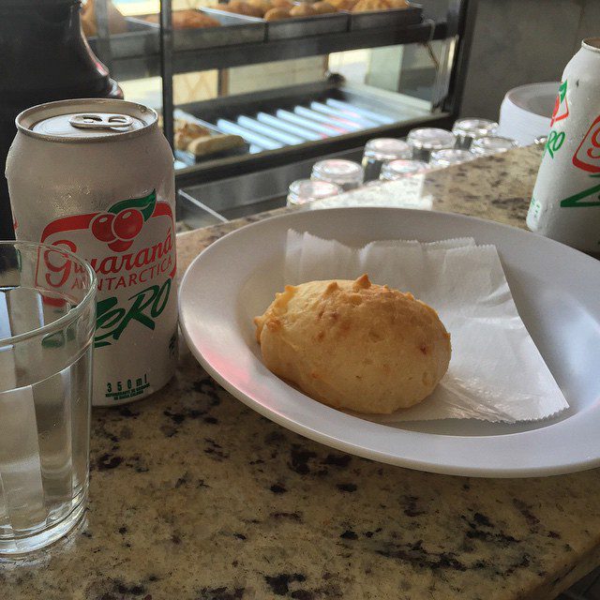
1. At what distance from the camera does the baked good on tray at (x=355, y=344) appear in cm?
41.1cm
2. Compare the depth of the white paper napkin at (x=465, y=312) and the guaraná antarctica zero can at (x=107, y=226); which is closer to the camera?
The guaraná antarctica zero can
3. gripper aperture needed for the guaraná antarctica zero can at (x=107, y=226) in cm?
6.1cm
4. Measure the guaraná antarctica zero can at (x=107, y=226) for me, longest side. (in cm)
11.5cm
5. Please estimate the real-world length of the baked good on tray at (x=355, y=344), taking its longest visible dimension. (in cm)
8.3cm
